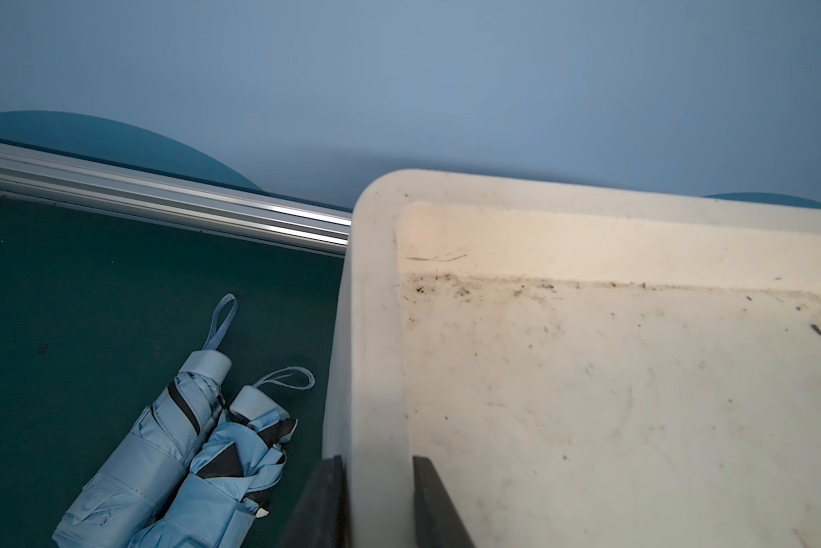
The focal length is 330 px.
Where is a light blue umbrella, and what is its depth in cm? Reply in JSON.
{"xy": [122, 497], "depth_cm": 23.5}
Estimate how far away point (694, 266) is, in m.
0.15
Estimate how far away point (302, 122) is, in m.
0.32
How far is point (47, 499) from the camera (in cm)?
26.5
